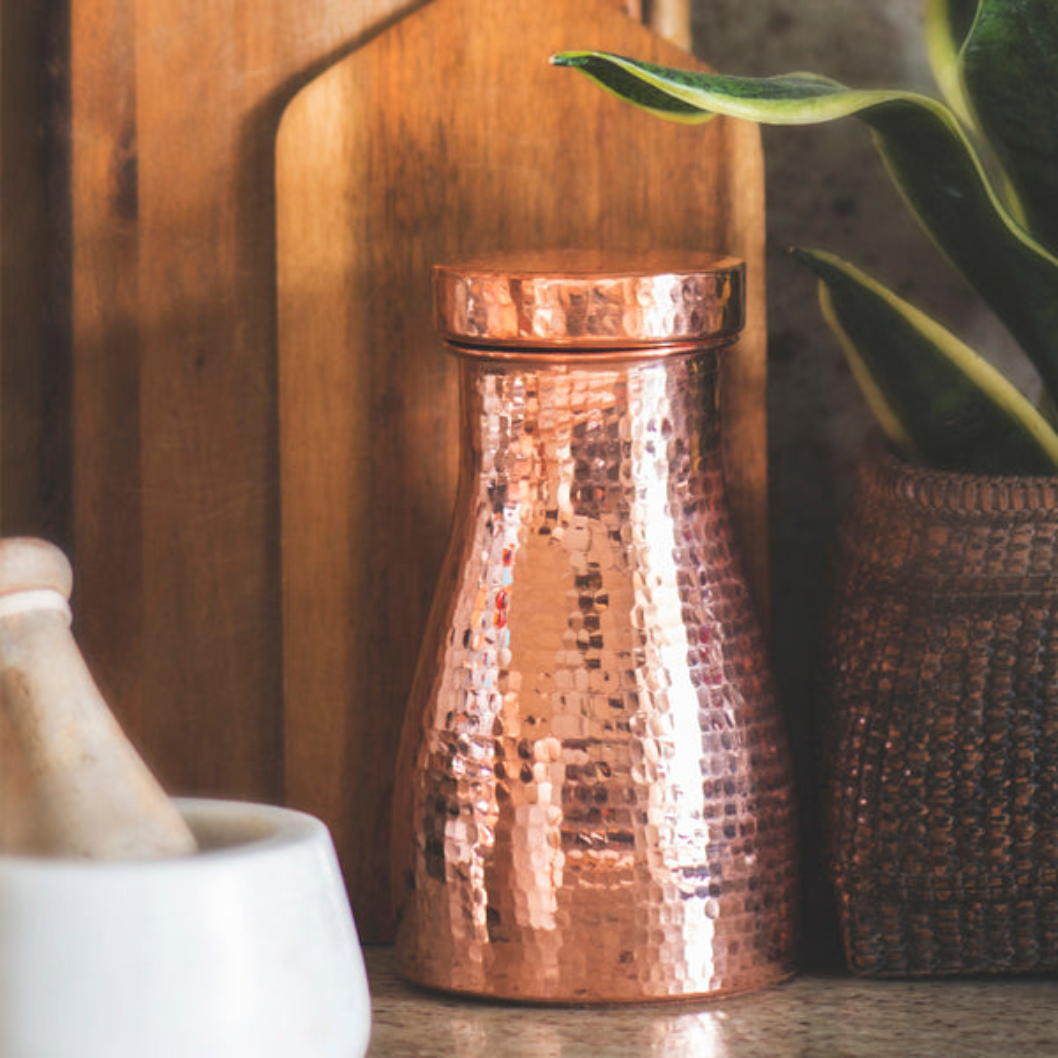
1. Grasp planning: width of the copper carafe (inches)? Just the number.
4.0
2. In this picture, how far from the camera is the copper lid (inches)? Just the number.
28.3
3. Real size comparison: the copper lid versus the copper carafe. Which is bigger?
copper carafe
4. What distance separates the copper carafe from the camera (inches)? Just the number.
28.7
